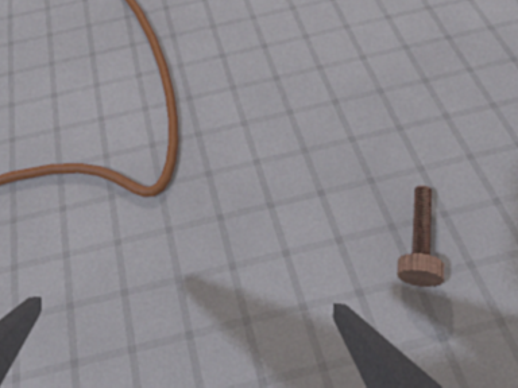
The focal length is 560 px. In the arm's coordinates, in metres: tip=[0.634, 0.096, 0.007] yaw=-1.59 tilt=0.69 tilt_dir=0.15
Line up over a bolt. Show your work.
Bolt: at (420, 259)
Where the gripper would land, going straight down: (208, 356)
Gap right in the image ≈ 0.069 m
Gap up in the image ≈ 0.025 m
Image right, in the arm's axes = (cos(yaw), sin(yaw)) = (cos(-1.59), sin(-1.59)) = (-0.019, -1.000)
Image up, in the arm's axes = (-sin(yaw), cos(yaw)) = (1.000, -0.019)
Move = gap right × image right + gap up × image up = 0.069 × (-0.019, -1.000) + 0.025 × (1.000, -0.019) = (0.024, -0.069) m
New position = tip + move = (0.634, 0.096) + (0.024, -0.069) = (0.658, 0.027) m
Distance to move = √(0.024² + (-0.069)²) = 0.073 m
Lined up before the move (within 0.02 m)? 0.073 ≥ 0.02, so no
